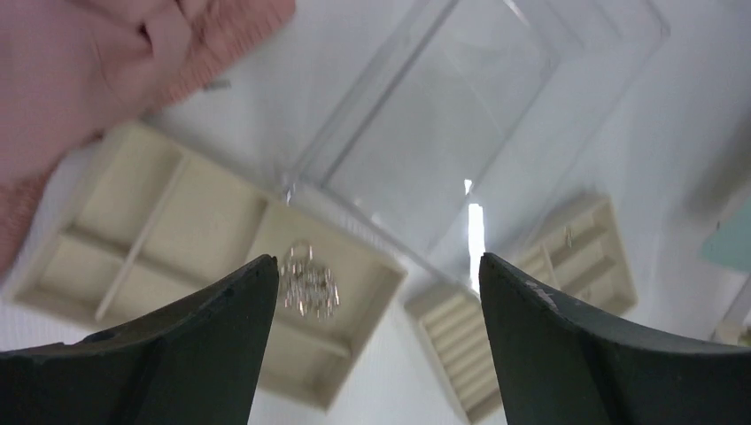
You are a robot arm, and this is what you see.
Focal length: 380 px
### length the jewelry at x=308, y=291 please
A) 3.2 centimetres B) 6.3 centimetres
B

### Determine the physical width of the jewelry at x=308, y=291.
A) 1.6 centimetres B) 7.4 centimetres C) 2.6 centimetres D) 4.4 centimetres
D

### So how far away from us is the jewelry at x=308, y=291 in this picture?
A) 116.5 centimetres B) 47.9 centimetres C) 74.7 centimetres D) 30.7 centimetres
D

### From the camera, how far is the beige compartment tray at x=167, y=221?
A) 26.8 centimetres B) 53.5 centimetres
A

